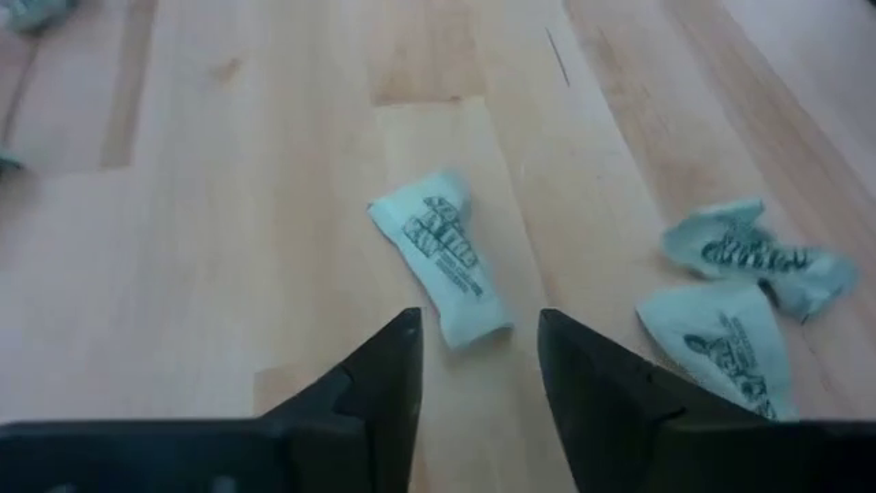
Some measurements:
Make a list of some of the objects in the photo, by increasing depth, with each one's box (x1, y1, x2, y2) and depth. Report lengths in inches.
- light blue candy wrapper: [636, 281, 798, 420]; 4.8 in
- light blue candy wrapper: [662, 199, 858, 323]; 5.4 in
- light blue candy wrapper: [368, 171, 513, 349]; 5.5 in

